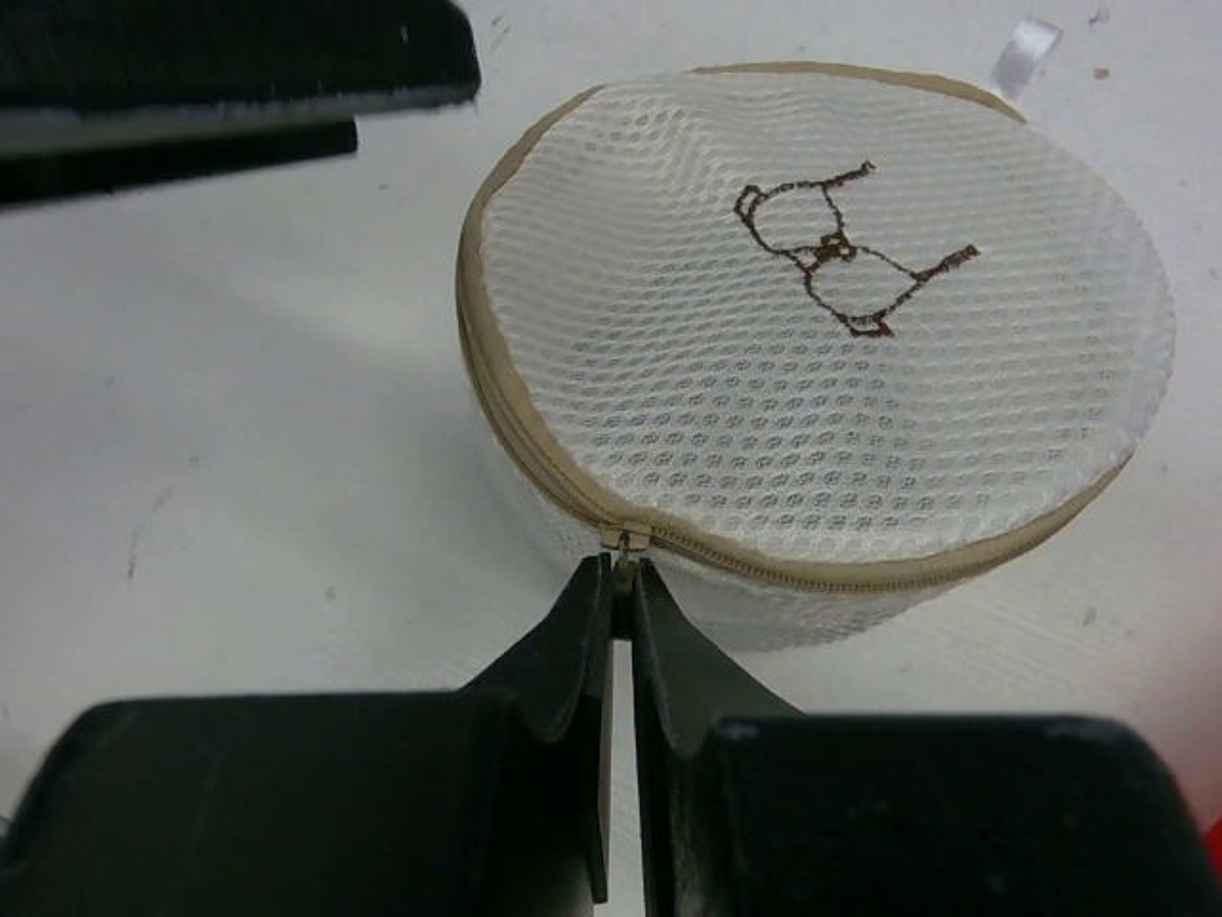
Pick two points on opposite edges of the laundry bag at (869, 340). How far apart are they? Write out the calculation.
Actual span ≈ 15.1 cm
Opposite edges: (476, 394), (1168, 300)
Span in the image = sqrt((1168 - 476)^2 + (394 - 300)^2) = 698 px
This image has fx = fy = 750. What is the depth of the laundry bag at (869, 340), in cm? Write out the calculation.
Distance = focal length * actual span / span in the image = 750 * 15.1 / 698 = 16.2 cm
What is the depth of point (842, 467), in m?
0.146
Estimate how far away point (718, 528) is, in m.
0.143
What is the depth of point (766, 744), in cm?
3.3
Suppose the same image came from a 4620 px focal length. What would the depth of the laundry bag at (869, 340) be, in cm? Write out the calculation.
Distance = focal length * actual span / span in the image = 4620 * 15.1 / 698 = 99.9 cm
